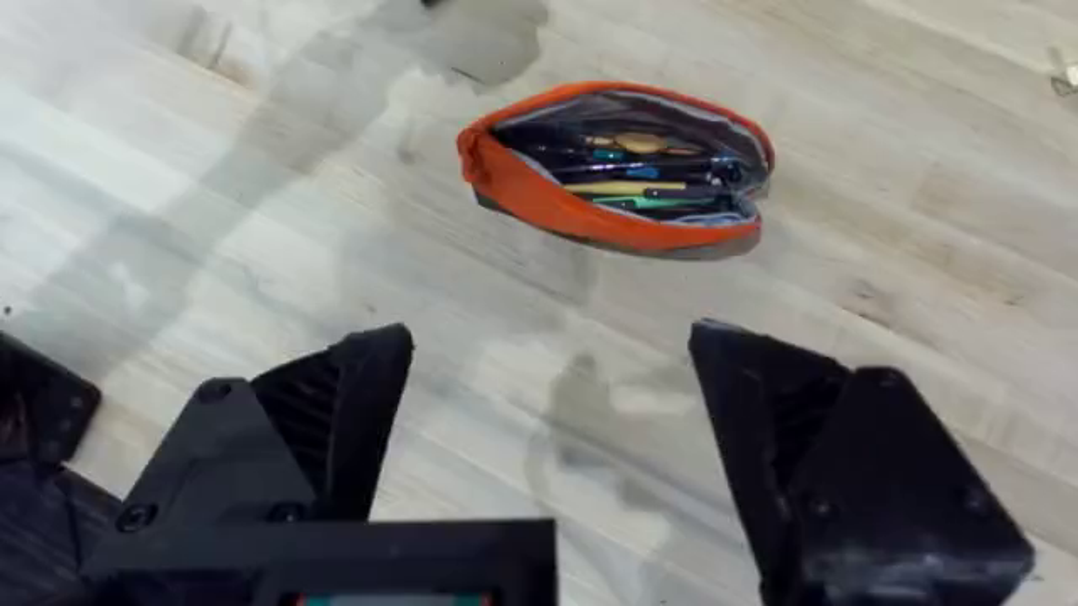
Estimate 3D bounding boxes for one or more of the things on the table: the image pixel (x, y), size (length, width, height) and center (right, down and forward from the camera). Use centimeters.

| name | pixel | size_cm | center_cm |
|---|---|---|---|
| orange pencil case | [630, 165] | [20.9, 9.6, 9.8] | [5.3, -9.1, 44.4] |

